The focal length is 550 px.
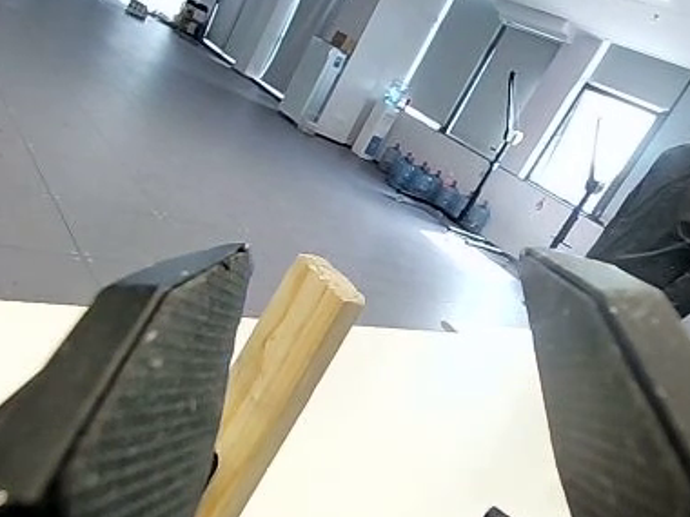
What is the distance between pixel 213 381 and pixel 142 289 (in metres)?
0.023

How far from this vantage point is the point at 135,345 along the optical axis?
0.216ft

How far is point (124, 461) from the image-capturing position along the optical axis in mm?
66

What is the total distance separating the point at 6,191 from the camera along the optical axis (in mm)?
2143

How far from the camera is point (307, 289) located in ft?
0.759

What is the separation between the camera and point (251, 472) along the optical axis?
0.232m

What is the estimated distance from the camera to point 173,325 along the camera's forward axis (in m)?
0.073

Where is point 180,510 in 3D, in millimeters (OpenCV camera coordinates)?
(-22, 35, 80)

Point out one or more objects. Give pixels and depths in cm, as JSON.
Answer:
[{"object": "upright leg", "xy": [266, 389], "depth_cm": 22.5}]

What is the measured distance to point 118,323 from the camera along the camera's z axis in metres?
0.068

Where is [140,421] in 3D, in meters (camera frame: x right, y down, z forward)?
(-0.024, 0.019, 0.068)

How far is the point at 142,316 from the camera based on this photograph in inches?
2.70
